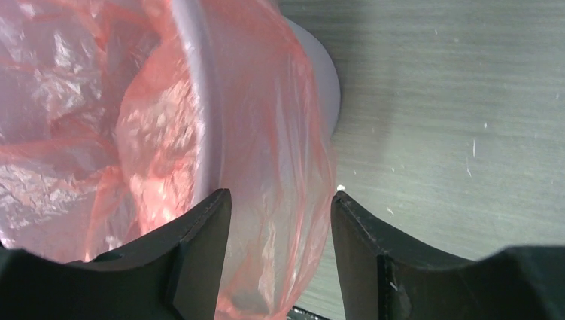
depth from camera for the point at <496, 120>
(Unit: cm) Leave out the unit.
32.4
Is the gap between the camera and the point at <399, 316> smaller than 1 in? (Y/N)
N
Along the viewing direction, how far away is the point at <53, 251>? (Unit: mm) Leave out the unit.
240
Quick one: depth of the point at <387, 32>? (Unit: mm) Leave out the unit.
349
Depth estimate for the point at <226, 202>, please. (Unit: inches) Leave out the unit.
5.5
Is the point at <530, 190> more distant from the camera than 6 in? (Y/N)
Y
